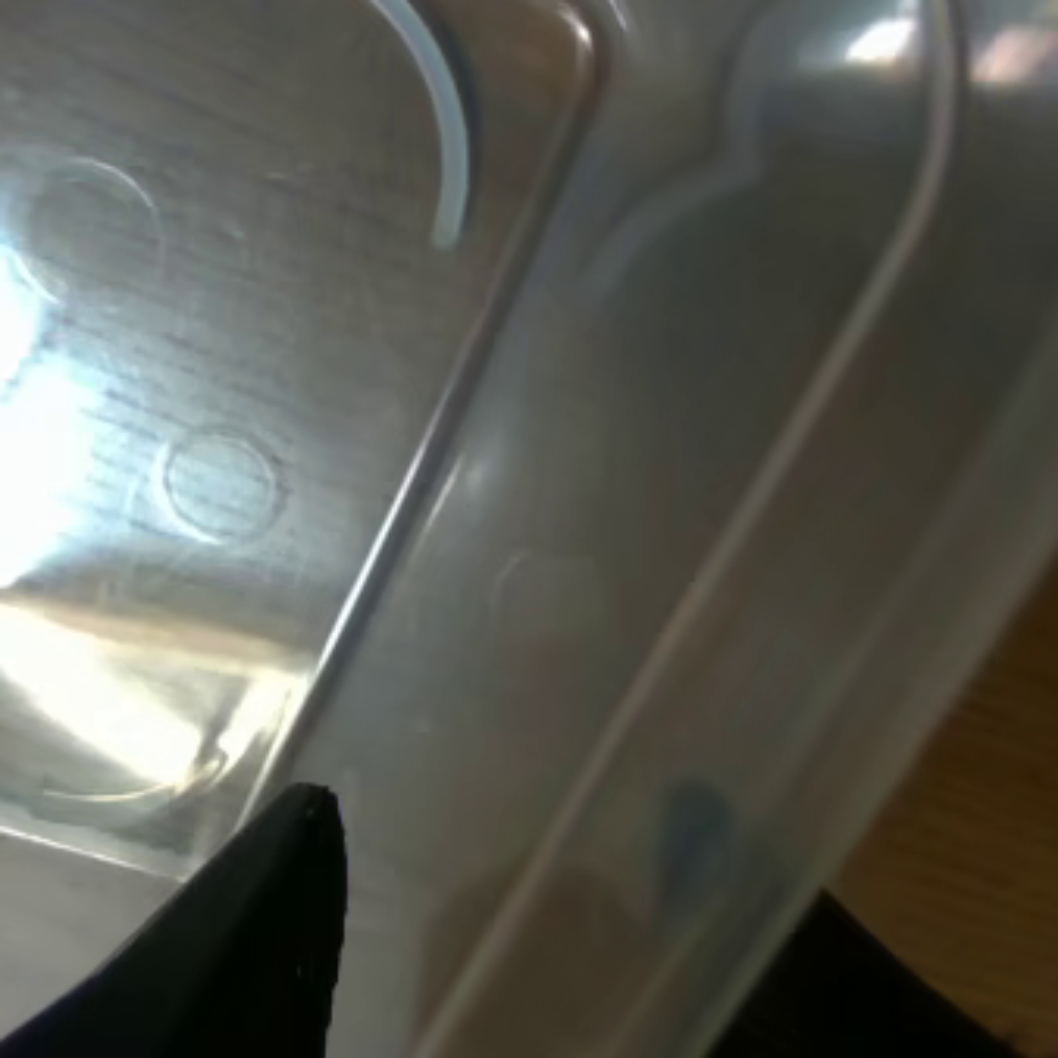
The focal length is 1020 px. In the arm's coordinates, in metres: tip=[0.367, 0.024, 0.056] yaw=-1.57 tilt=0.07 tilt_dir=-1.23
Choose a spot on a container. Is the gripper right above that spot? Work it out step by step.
Container: pixel (386, 364)
Spot straight below the gripper: (459, 542)
Error right in the image ≈ -0.011 m
Error up in the image ≈ 0.029 m
Image right, in the arm's axes = (cos(yaw), sin(yaw)) = (cos(-1.57), sin(-1.57)) = (0.001, -1.000)
Image up, in the arm's axes = (-sin(yaw), cos(yaw)) = (1.000, 0.001)
Move = error right · image right + error up · image up = -0.011 · (0.001, -1.000) + 0.029 · (1.000, 0.001) = (0.029, 0.011) m
Goal = tip + move = (0.367, 0.024) + (0.029, 0.011) = (0.396, 0.035) m
Distance to move = √(0.029² + 0.011²) = 0.031 m
Lined up (within 0.02 m)? 0.031 ≥ 0.02, so no
